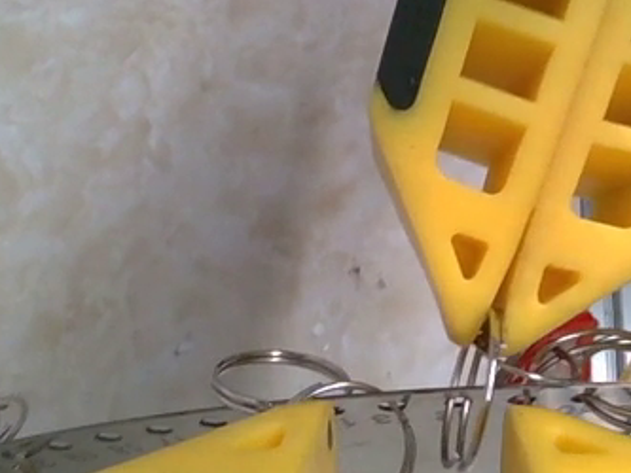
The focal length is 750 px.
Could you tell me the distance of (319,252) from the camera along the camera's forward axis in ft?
1.447

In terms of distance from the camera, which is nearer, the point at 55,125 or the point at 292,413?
the point at 292,413

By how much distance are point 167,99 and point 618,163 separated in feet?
1.494

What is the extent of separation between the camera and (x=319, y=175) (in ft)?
1.546

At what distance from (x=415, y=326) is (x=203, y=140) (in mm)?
192

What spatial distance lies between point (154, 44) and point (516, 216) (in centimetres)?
49.8

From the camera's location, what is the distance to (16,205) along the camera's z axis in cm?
48.9

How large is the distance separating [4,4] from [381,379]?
0.428 m

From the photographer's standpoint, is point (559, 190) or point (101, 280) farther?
point (101, 280)

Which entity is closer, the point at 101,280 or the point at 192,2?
the point at 101,280

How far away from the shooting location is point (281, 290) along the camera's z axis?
0.431 meters

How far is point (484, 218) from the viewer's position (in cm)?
9.9

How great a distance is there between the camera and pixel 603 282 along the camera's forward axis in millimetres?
100

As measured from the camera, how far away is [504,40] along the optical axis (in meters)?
0.095

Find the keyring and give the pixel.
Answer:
(220, 386)

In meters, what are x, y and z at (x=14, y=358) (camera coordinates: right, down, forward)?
(-0.161, 0.065, 0.433)

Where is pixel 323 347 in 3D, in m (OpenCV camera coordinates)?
(0.005, 0.059, 0.410)

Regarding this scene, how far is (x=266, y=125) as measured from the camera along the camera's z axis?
49.9 centimetres
